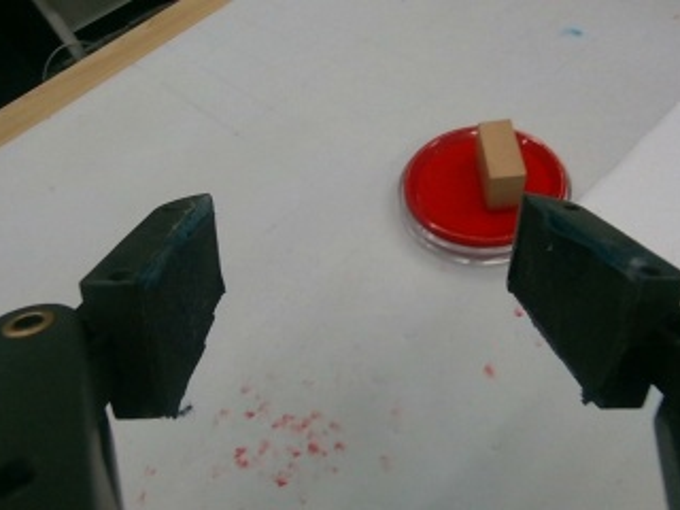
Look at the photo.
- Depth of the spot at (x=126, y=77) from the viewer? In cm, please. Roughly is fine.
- The distance from the camera to the spot at (x=126, y=77) is 36 centimeters.
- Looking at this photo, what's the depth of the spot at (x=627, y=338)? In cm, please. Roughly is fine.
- Seen from the camera, the spot at (x=627, y=338) lies at a depth of 8 centimeters.
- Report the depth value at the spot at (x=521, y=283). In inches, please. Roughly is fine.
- From the lens, the spot at (x=521, y=283) is about 4 inches away.
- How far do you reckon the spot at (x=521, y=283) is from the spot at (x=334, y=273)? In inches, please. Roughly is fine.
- The distance from the spot at (x=521, y=283) to the spot at (x=334, y=273) is 5 inches.
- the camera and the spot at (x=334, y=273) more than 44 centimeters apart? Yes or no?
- no
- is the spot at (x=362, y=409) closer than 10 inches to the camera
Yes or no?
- yes
